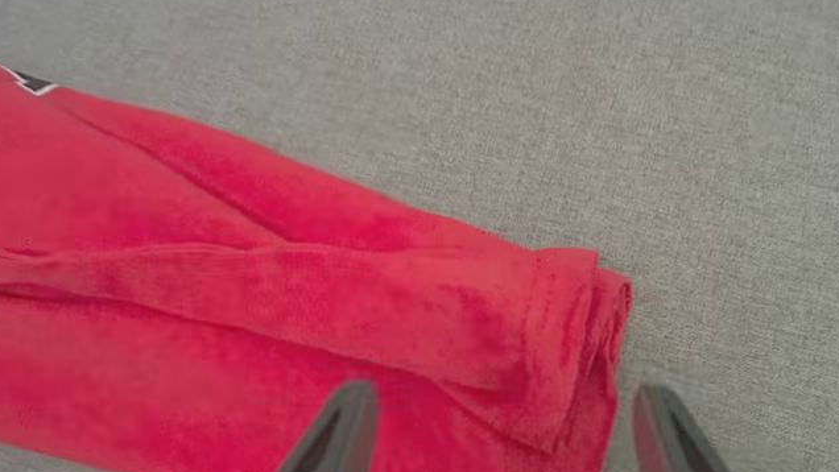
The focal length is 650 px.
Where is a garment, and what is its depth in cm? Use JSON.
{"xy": [181, 277], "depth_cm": 19.6}
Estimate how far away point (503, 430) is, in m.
0.178
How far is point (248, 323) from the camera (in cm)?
19.1
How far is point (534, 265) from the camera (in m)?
0.183
